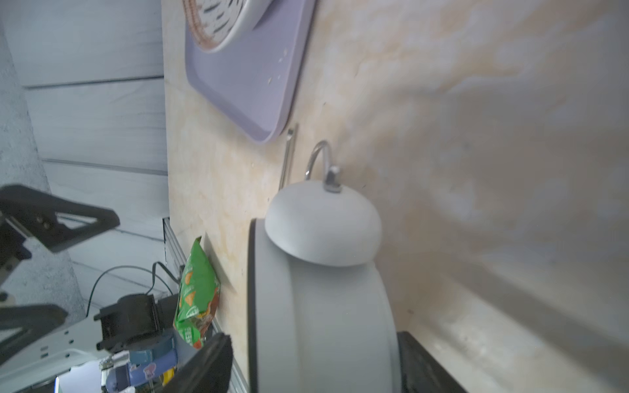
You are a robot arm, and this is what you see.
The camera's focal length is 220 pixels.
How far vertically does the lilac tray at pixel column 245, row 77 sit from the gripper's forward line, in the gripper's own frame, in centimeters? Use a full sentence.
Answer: In the eye-in-hand camera, the up/down gap between the gripper's aim and the lilac tray is 10.0 cm up.
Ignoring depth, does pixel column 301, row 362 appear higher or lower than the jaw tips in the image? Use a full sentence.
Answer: Pixel column 301, row 362 is lower in the image.
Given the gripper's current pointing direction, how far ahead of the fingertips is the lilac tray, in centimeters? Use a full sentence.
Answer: The forward distance from the fingertips along the approach axis to the lilac tray is 20.0 cm.
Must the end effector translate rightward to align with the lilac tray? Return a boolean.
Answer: false
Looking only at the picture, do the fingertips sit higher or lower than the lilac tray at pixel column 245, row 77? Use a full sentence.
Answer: In the picture, the fingertips appear lower than the lilac tray at pixel column 245, row 77.
